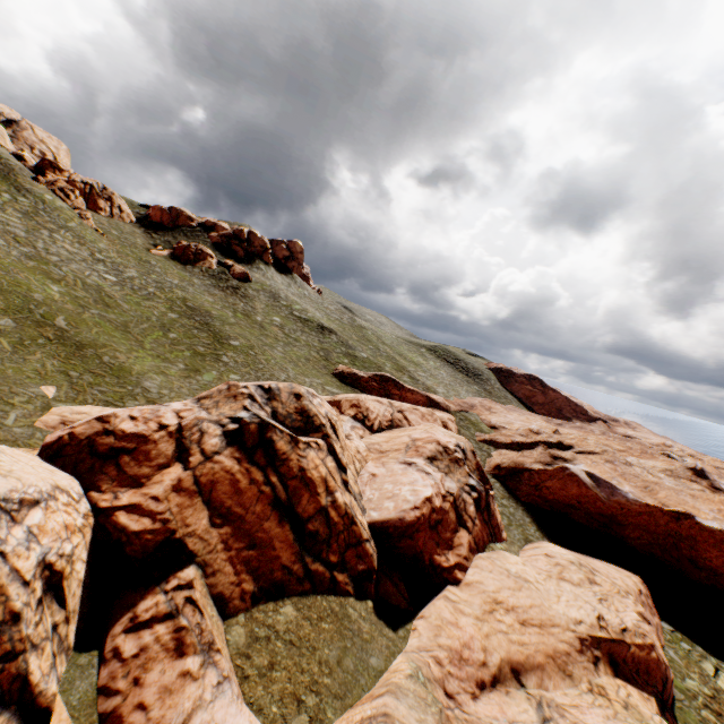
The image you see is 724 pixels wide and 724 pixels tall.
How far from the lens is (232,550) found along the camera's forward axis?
1645 centimetres

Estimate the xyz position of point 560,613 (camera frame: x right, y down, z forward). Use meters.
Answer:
(11.72, 14.86, 21.38)

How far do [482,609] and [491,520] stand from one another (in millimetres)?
8875

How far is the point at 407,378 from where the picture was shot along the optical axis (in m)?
58.1

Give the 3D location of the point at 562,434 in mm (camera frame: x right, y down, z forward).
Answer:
(28792, 10462, 51906)

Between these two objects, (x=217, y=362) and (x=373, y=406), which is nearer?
(x=217, y=362)

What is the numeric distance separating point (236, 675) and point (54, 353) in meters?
22.9

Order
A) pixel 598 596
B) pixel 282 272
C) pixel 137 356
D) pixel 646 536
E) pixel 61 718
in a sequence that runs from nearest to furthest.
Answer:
pixel 61 718, pixel 598 596, pixel 137 356, pixel 646 536, pixel 282 272

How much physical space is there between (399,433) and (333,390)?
11.3 m

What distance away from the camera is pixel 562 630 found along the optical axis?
20.5 m

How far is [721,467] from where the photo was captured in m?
64.9

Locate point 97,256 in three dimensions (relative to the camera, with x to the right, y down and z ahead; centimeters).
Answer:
(-3033, -1214, 4156)

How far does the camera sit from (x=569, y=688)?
722 inches

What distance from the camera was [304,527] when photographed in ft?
61.8

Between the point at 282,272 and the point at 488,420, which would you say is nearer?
the point at 488,420

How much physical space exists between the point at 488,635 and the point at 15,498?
69.8ft

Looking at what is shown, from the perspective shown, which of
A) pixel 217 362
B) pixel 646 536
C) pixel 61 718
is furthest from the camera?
pixel 646 536

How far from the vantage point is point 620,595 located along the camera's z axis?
2483cm

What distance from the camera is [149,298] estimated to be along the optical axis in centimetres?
4000

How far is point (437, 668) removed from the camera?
17.0m

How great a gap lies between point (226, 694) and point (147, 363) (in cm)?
2358

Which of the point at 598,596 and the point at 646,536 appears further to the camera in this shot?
the point at 646,536

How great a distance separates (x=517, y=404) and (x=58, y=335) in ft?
244
